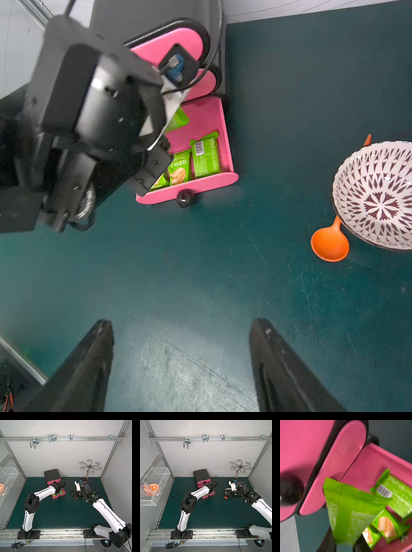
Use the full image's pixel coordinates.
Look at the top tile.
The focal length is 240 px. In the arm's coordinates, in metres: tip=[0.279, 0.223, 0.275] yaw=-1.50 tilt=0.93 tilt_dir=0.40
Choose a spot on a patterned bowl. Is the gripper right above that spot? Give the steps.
Patterned bowl: at (342, 215)
Where the gripper would land: (253, 318)
Gap right in the image ~ 0.119 m
Gap up in the image ~ 0.108 m
Image right, in the arm's axes = (cos(yaw), sin(yaw)) = (cos(-1.50), sin(-1.50)) = (0.071, -0.997)
Image up, in the arm's axes = (-sin(yaw), cos(yaw)) = (0.997, 0.071)
Move = gap right * image right + gap up * image up = 0.119 * (0.071, -0.997) + 0.108 * (0.997, 0.071) = (0.116, -0.111) m
Goal = tip + move = (0.279, 0.223) + (0.116, -0.111) = (0.395, 0.112) m
Distance to move = sqrt(0.116**2 + (-0.111)**2) = 0.161 m
Lined up (within 0.02 m)? 0.161 >= 0.02, so no
